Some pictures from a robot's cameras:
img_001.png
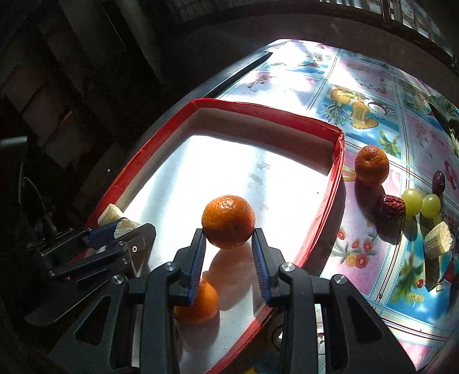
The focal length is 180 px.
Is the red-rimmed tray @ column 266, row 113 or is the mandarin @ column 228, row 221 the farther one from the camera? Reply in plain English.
Out of the red-rimmed tray @ column 266, row 113 and the mandarin @ column 228, row 221, the one further from the camera is the red-rimmed tray.
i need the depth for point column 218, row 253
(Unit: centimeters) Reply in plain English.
Point column 218, row 253 sits 13.6 centimeters from the camera.
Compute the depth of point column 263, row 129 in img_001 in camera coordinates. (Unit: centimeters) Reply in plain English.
From where the picture was taken, point column 263, row 129 in img_001 is about 19.0 centimeters away.
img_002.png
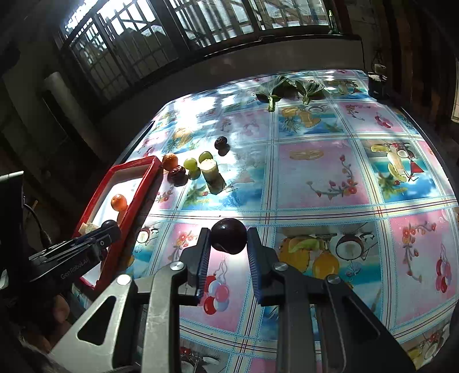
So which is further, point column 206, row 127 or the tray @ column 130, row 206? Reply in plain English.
Of the two, point column 206, row 127 and the tray @ column 130, row 206, the farther is point column 206, row 127.
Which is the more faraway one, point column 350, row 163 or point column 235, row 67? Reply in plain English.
Checking point column 350, row 163 against point column 235, row 67, the farther from the camera turns out to be point column 235, row 67.
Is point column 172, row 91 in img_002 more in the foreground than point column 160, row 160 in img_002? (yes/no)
No.
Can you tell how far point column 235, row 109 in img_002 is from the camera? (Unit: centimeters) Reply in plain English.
Point column 235, row 109 in img_002 is at a depth of 43.2 centimeters.
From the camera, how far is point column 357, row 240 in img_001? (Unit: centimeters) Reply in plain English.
The range from the camera to point column 357, row 240 in img_001 is 10.9 centimeters.
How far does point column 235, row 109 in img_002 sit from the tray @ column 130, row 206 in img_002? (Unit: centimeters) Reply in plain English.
The actual distance between the tray @ column 130, row 206 in img_002 and point column 235, row 109 in img_002 is close to 34.5 centimeters.
